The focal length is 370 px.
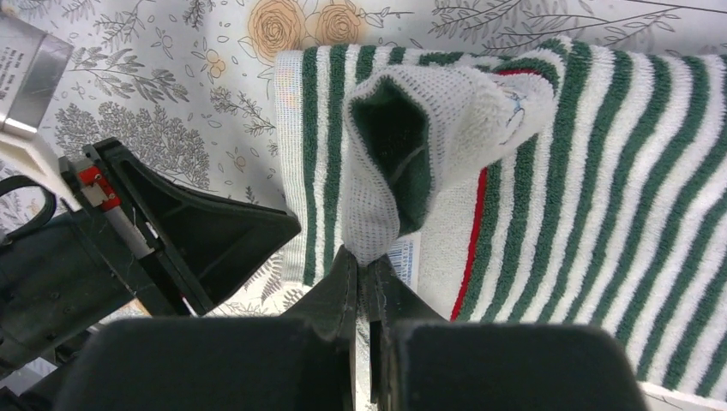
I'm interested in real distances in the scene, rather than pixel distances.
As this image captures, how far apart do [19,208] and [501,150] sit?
1.475 feet

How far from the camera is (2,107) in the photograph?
141mm

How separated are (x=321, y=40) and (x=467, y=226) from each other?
0.466ft

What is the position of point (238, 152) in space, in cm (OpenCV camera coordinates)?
(-9.2, -4.1, 26.8)

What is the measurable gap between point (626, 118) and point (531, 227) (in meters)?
0.070

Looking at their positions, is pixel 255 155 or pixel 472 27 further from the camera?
pixel 255 155

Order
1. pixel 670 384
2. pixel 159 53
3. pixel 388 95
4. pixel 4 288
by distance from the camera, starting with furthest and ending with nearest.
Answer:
pixel 159 53 > pixel 670 384 > pixel 4 288 > pixel 388 95

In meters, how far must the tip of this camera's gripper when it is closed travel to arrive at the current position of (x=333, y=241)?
0.108

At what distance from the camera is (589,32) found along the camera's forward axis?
0.185 m

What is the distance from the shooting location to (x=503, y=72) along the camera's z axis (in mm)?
180

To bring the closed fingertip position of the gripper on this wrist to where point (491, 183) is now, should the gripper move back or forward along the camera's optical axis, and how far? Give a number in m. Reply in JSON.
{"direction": "forward", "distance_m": 0.055}

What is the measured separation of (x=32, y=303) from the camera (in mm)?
162

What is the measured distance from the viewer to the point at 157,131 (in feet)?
0.925

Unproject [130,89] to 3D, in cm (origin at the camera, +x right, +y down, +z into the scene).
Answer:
(-17.7, -9.1, 27.6)

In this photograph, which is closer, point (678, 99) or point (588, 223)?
point (678, 99)

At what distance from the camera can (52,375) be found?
35.8 centimetres

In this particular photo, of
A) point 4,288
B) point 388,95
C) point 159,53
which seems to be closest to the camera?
point 388,95

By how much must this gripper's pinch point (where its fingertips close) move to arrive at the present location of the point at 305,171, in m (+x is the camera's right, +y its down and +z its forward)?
(-0.039, -0.042, 0.091)

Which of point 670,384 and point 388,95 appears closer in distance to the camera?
point 388,95

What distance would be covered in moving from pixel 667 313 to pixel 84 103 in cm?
43.1

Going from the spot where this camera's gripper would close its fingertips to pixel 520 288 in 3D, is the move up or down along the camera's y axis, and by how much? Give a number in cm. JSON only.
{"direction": "down", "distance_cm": 3.1}

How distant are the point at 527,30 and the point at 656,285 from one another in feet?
0.516

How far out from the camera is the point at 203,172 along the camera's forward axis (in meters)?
0.283

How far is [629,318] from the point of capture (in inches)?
8.52

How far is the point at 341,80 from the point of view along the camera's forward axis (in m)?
0.212

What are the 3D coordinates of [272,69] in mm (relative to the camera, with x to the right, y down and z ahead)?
(-61, -91, 239)
